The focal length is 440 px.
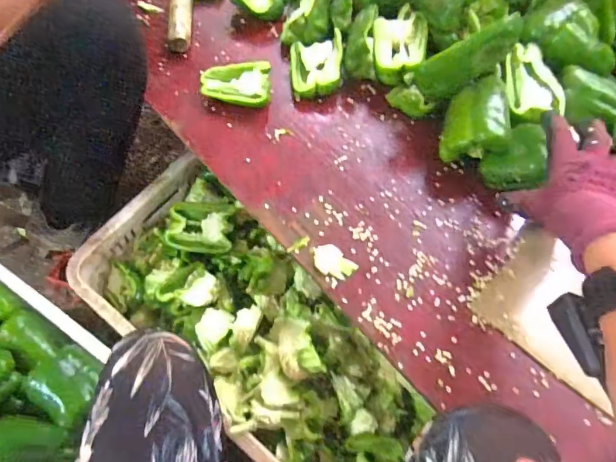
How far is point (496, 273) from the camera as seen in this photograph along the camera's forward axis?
1.673 feet

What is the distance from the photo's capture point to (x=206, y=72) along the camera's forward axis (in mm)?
595

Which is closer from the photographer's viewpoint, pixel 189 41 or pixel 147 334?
pixel 147 334

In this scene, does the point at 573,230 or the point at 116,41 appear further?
the point at 116,41

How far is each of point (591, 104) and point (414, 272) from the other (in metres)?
0.300

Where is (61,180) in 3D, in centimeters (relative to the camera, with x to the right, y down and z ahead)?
(-42.4, -8.7, 72.9)

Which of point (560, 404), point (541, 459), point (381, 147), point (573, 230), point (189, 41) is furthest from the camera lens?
point (189, 41)

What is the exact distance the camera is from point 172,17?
64.3 centimetres

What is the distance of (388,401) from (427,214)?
0.232 metres

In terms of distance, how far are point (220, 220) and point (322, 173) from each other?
0.169 meters

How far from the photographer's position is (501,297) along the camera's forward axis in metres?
0.498

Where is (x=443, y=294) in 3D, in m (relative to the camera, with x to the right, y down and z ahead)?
(0.146, 0.069, 0.497)

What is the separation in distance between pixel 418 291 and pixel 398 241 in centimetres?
6.3

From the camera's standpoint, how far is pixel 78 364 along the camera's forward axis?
0.508m

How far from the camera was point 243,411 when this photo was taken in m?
0.506

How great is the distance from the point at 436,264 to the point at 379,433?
21.0 cm

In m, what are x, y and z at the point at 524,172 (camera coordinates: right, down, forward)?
(0.243, -0.066, 0.527)

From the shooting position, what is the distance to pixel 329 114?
60.8 cm

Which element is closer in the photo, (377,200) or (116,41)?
(377,200)

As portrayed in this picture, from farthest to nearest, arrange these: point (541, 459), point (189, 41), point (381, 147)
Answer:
point (189, 41), point (381, 147), point (541, 459)

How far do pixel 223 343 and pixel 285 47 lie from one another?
43.2cm

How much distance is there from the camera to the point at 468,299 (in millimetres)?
497

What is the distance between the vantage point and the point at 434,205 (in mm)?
548
